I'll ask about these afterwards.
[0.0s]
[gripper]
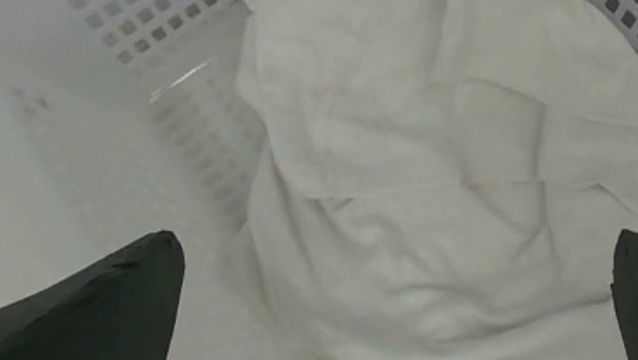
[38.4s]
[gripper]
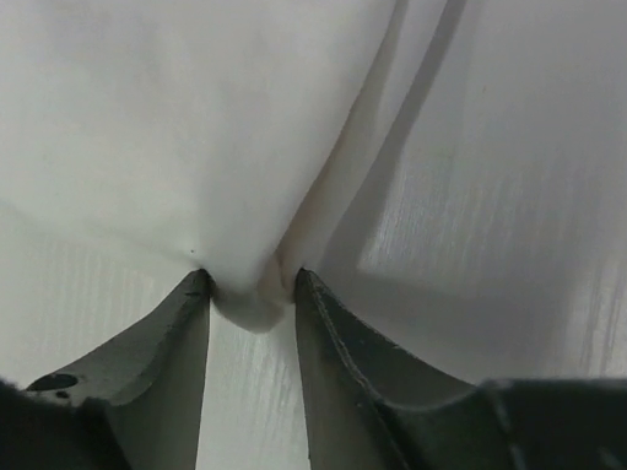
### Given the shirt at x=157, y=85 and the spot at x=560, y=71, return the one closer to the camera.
That's the spot at x=560, y=71.

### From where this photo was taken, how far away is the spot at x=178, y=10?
Maybe 0.147 m.

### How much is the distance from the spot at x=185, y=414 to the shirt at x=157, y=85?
Somewhere around 0.102 m.

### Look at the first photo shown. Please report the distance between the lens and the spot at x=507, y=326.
About 0.323 m.

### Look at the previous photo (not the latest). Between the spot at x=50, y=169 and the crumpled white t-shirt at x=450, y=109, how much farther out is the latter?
0.050 m farther.

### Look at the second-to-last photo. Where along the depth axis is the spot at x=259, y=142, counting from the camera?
Maybe 0.395 m.

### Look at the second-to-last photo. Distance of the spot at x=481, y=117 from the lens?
0.342 m, roughly.

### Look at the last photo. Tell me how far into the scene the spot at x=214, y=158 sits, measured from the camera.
0.147 m from the camera.

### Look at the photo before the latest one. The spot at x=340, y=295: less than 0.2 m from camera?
nope

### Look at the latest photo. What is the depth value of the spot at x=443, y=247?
About 0.139 m from the camera.

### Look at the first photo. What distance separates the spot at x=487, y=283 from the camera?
0.331 m, roughly.

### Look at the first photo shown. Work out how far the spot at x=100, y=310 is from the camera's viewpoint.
Roughly 0.115 m from the viewpoint.

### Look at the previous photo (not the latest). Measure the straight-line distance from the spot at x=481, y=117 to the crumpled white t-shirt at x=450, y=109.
0.015 m or so.

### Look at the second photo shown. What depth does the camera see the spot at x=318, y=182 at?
Somewhere near 0.146 m.

